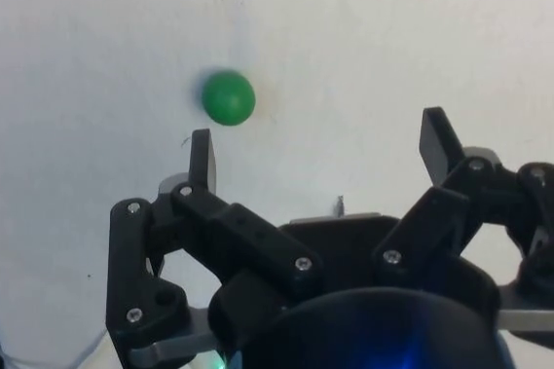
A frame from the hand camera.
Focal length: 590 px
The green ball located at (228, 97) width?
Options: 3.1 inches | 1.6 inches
1.6 inches

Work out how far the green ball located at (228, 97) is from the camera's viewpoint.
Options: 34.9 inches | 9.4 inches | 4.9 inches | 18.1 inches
18.1 inches

